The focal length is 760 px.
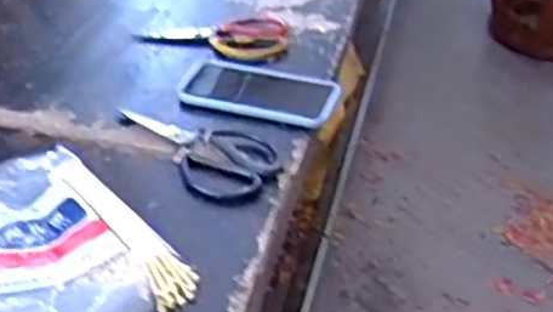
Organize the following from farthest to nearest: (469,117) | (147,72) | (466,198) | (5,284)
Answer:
(469,117) > (466,198) > (147,72) > (5,284)

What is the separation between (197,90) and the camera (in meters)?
0.880

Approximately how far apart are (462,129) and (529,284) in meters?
0.426

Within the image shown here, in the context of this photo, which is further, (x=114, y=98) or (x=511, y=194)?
(x=511, y=194)

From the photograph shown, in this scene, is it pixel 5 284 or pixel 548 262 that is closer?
pixel 5 284

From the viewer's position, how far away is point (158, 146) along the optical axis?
75.8 cm

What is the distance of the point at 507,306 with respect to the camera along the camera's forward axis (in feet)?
4.267

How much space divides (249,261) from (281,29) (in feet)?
1.254

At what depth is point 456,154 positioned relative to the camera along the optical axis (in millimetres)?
1602

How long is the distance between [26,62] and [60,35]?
7.4 cm

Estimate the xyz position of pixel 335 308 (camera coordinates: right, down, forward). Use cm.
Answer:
(9.8, 25.9, 130.2)

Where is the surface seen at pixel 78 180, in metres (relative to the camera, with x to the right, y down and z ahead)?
(-0.183, 0.022, 0.687)

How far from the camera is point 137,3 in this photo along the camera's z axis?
1035mm

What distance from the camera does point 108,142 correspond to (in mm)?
766

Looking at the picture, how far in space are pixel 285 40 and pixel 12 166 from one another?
1.188 ft

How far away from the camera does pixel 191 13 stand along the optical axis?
99.7 cm

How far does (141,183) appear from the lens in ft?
2.355

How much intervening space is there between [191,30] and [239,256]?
39.4 cm

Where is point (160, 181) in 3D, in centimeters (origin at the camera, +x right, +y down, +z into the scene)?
(-11.1, 2.4, 71.8)

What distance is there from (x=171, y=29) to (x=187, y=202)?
341 mm

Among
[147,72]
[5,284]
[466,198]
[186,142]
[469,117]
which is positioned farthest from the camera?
[469,117]

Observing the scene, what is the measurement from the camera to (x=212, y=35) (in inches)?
36.34

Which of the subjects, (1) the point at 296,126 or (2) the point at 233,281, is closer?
(2) the point at 233,281
